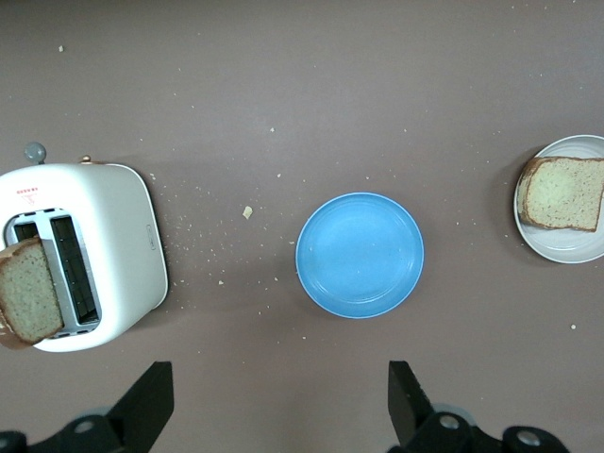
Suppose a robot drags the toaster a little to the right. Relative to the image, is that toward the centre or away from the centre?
Toward the centre

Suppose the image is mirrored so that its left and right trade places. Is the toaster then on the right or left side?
Right

